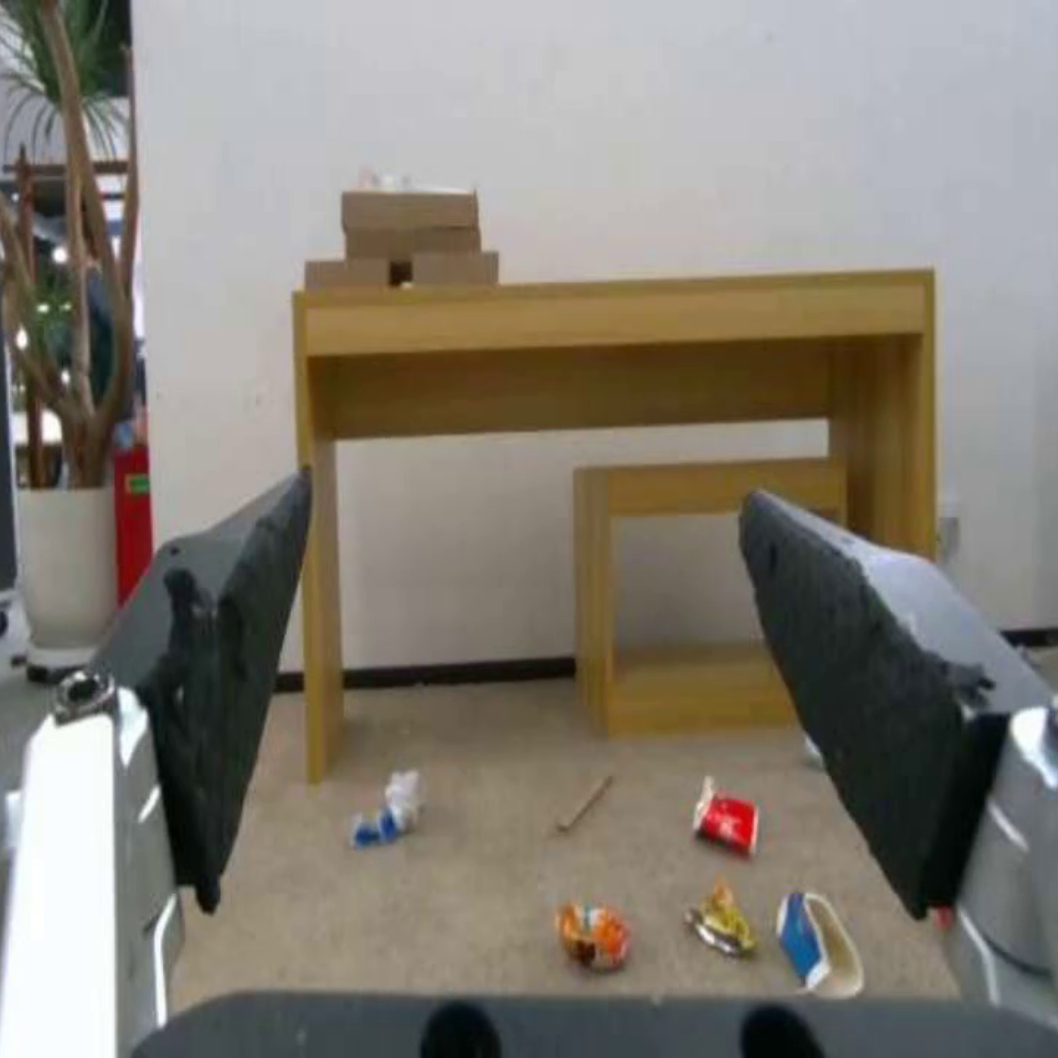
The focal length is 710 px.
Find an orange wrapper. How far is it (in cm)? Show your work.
Pixel: (592, 936)
Edges: (559, 935), (628, 941)
Apparent size = √((628 − 559)² + (941 − 935)²) = 69 px
Actual size ≈ 8.8 cm
Distance from the camera = focal length × actual size ÷ apparent size = 710 × 8.8 ÷ 69 = 90.6 cm
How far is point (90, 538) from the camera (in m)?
2.175
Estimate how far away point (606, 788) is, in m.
1.380
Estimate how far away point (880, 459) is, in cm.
161.9
